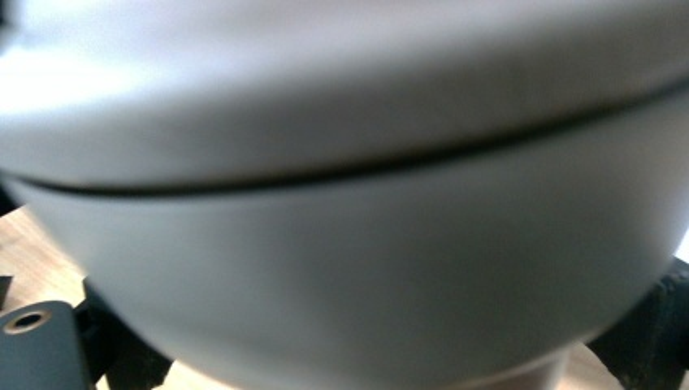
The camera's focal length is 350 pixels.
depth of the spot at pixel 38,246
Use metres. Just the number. 0.308
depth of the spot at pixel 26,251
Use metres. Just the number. 0.305
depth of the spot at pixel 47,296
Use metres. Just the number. 0.251
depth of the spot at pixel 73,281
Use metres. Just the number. 0.262
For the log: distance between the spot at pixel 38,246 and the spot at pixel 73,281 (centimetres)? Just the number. 8.4
